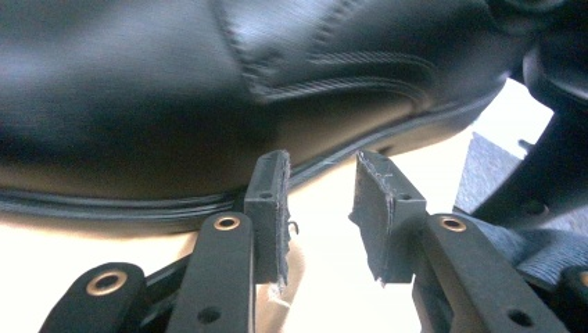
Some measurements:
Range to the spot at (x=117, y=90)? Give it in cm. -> Its depth is about 9.2 cm.
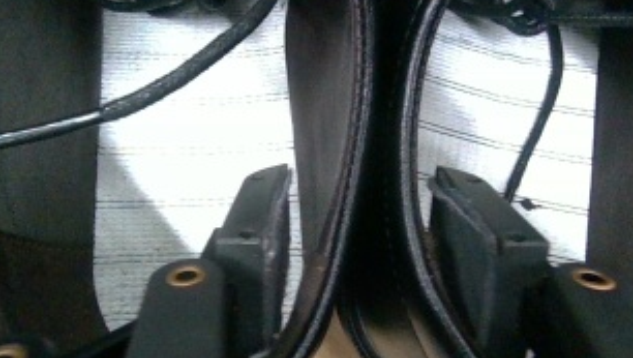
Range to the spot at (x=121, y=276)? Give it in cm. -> Its depth is about 15.9 cm.
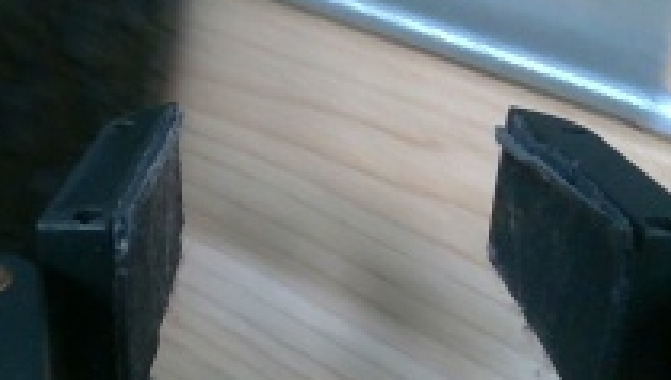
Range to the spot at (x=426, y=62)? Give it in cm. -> Its depth is about 21.3 cm.
